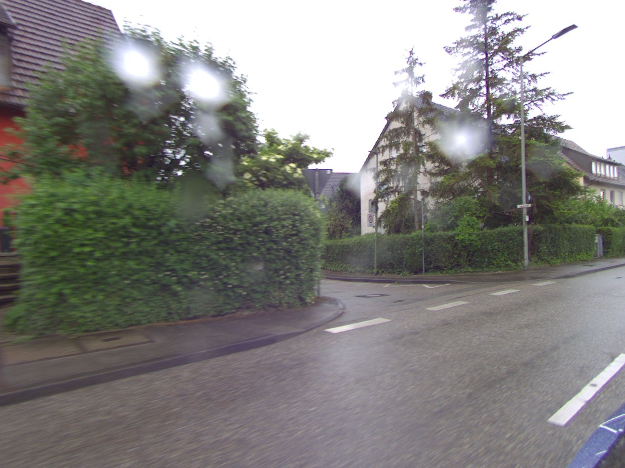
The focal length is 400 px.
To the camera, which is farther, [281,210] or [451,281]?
[451,281]

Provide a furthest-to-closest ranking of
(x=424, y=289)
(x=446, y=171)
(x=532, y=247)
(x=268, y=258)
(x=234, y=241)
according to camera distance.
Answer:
(x=446, y=171) > (x=532, y=247) > (x=424, y=289) > (x=268, y=258) > (x=234, y=241)

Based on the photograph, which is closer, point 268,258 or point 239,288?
point 239,288

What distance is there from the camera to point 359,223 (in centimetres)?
3329

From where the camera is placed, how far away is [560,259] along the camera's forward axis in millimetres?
19055

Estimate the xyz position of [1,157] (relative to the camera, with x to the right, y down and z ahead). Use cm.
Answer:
(-445, -106, 547)

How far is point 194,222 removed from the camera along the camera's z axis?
20.8 ft

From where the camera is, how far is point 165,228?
5.88 metres

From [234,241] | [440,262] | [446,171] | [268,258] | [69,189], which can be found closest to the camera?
[69,189]

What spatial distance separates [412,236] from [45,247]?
15.0 meters

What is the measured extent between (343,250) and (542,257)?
392 inches

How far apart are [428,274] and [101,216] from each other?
45.7ft

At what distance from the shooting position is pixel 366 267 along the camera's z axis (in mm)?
21612

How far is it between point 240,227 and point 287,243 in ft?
3.81

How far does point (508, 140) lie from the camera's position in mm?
17784

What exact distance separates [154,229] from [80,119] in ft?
6.83

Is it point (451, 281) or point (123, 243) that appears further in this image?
point (451, 281)

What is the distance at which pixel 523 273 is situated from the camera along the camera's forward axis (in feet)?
49.5

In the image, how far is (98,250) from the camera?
17.6 feet

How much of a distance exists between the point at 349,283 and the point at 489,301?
8037mm

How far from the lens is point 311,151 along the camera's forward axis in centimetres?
1084

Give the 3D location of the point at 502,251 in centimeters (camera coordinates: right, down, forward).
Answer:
(743, 65, 1599)

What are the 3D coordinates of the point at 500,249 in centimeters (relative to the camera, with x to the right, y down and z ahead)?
(736, 57, 1607)
